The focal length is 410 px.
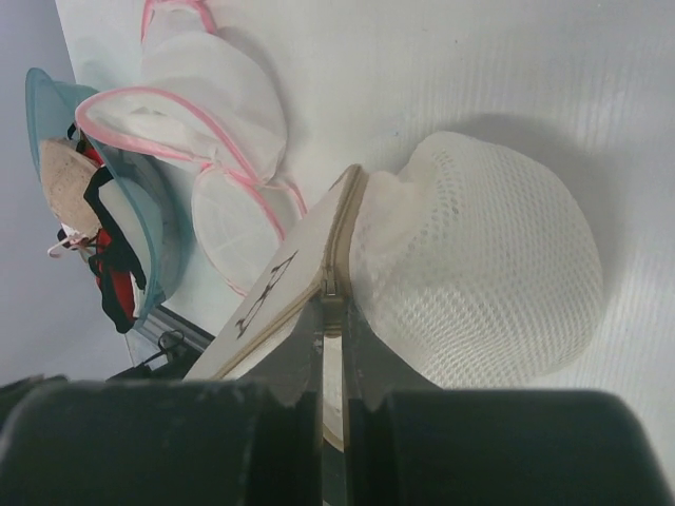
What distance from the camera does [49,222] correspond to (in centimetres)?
73.7

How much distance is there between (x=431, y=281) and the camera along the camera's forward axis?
169mm

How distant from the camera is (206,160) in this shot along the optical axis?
16.26 inches

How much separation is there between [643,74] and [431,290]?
15.7cm

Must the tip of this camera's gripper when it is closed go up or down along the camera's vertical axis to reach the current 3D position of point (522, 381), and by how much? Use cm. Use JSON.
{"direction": "down", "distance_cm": 4.5}

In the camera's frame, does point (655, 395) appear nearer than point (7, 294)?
Yes

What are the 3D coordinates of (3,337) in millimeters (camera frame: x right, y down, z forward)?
(-595, 141, 724)

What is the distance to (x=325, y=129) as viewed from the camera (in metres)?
0.345

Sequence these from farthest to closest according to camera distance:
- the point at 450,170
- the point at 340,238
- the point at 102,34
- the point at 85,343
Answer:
the point at 85,343 > the point at 102,34 > the point at 450,170 > the point at 340,238

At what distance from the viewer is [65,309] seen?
793 mm

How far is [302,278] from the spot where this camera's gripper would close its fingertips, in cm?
1.8

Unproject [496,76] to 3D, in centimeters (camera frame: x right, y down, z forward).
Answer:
(9.5, -11.0, 24.6)

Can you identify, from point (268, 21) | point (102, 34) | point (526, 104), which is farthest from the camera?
point (102, 34)

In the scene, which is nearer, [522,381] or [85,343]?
[522,381]

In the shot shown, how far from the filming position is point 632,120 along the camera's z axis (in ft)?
0.690

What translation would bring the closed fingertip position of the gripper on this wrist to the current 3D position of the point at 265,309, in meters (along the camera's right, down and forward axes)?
(-0.031, 0.005, 0.030)

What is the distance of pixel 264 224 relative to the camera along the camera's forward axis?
1.326 ft

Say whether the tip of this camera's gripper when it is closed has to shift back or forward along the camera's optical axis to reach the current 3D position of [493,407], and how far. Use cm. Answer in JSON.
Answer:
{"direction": "back", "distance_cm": 11.7}

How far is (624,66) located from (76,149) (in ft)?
2.015

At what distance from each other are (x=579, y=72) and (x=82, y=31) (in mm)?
652

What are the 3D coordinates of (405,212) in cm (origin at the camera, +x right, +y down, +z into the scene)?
(2.9, -2.0, 17.7)

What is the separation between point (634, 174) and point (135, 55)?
54.5 centimetres

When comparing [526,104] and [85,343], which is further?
[85,343]

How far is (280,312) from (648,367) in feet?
0.740

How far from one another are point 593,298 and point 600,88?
111mm

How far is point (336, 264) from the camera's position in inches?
5.80

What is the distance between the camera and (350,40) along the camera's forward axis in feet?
0.998
